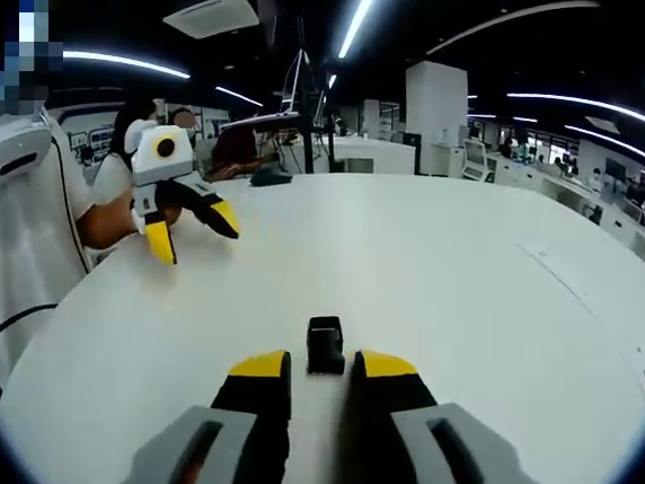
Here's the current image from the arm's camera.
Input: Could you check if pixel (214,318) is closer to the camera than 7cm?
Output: nope
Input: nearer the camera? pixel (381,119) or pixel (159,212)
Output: pixel (159,212)
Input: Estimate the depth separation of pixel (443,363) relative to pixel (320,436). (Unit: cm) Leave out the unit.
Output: 3.1
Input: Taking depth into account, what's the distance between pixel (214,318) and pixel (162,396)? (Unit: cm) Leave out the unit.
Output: 7.3
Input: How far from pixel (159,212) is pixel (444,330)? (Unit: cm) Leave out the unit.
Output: 27.5
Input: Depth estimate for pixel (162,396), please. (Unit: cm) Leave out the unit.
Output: 9.3
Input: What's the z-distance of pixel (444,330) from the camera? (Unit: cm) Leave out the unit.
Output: 13.8
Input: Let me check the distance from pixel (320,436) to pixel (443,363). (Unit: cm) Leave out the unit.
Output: 8.1
